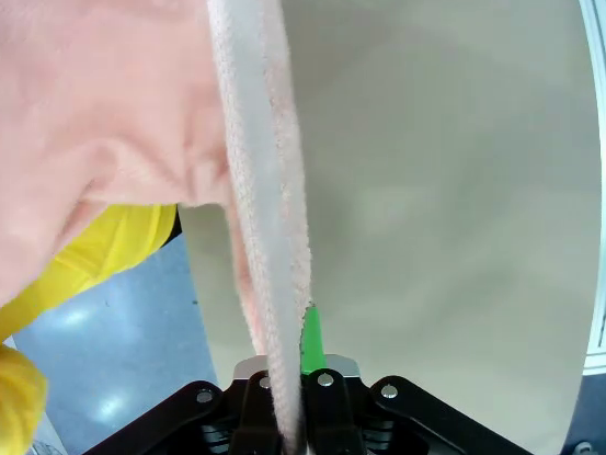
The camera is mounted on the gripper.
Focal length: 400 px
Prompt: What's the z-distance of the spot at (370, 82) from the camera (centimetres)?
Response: It's about 46cm away.

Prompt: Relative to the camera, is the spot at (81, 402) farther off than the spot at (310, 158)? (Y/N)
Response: Y

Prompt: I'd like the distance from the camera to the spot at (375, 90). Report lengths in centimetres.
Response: The depth is 46cm.

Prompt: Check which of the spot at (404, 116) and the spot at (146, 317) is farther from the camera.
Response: The spot at (146, 317) lies farther out.

